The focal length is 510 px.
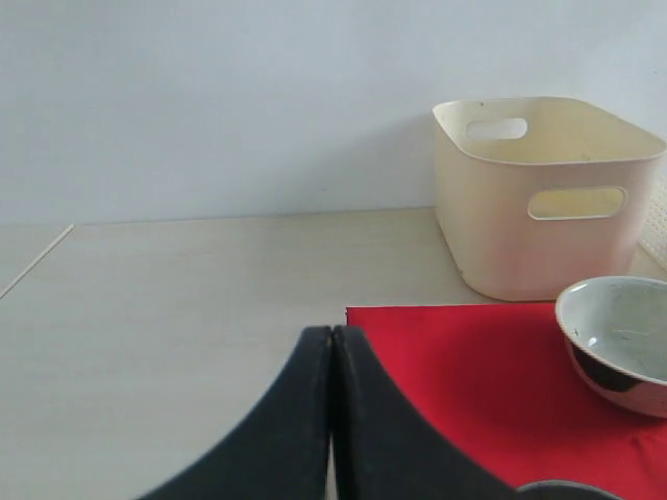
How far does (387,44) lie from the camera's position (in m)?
0.62

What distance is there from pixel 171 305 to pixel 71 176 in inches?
11.19

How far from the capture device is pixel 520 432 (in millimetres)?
355

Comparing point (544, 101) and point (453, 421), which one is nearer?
point (453, 421)

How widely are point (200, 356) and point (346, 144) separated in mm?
345

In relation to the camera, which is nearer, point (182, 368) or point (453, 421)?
point (453, 421)

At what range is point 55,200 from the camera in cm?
70.4

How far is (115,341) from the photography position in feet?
1.58

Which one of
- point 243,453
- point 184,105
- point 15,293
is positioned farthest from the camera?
point 184,105

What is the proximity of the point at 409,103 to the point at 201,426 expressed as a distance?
0.45m

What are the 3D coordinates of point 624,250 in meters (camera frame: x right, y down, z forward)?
(0.281, 0.023, 0.496)

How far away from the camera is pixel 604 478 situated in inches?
12.55

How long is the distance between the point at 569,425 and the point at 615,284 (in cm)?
12.5

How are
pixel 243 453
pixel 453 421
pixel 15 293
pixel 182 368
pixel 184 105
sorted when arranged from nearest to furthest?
pixel 243 453 → pixel 453 421 → pixel 182 368 → pixel 15 293 → pixel 184 105

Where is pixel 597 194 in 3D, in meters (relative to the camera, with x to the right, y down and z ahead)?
(0.289, -0.036, 0.562)

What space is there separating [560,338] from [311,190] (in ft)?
1.23

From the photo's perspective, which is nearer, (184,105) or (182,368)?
(182,368)

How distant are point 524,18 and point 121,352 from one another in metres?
0.57

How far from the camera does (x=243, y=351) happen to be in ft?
1.49

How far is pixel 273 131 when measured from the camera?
2.189 ft

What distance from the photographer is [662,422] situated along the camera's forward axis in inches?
13.96

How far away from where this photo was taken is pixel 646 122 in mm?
676

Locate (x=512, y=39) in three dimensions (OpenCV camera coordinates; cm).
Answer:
(21.8, -22.6, 62.3)
